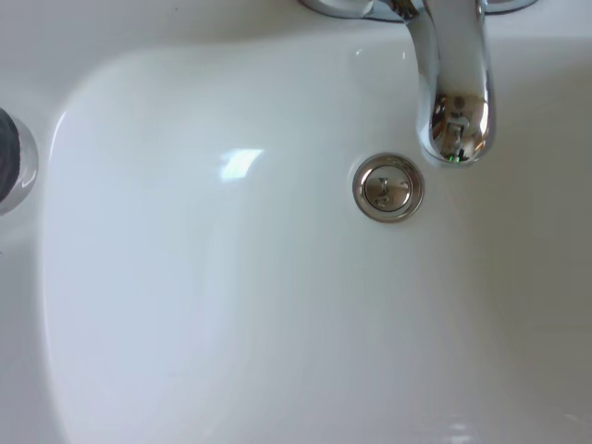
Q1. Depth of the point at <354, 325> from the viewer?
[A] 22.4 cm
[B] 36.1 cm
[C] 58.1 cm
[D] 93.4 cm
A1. [B]

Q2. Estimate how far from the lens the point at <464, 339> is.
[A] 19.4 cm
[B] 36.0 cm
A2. [B]

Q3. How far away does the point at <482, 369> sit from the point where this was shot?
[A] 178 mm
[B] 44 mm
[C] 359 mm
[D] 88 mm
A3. [C]

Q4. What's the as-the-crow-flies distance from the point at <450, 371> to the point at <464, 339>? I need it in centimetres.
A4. 2.3 cm

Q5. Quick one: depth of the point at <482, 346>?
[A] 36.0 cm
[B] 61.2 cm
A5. [A]

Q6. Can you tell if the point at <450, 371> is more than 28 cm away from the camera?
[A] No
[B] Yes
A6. [B]

